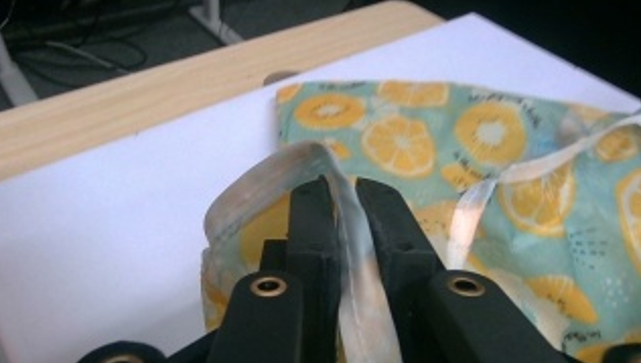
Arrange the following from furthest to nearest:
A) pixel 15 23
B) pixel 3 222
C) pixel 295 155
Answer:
pixel 15 23 > pixel 3 222 > pixel 295 155

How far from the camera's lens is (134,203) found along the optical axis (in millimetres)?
250

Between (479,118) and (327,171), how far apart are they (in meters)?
0.217

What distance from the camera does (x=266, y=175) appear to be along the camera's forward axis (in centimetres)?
12.9

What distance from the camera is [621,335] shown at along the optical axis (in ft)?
0.663

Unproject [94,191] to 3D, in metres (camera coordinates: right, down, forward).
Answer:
(-0.133, 0.006, 0.252)

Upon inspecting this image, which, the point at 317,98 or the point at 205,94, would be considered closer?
the point at 317,98

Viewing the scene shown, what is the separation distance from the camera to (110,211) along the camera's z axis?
0.799 feet

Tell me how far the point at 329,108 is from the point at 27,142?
0.211 m

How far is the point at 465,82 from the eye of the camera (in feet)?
1.290

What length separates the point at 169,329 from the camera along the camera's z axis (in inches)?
7.98

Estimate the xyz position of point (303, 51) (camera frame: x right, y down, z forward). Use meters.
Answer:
(-0.017, -0.127, 0.430)

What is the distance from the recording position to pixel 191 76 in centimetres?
38.1

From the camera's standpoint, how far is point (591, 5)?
0.850 metres

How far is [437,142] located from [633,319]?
13.6cm

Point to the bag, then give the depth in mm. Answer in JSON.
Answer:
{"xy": [489, 149], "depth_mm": 280}

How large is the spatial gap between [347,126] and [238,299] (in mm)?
231

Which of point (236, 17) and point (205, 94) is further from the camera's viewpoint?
point (236, 17)
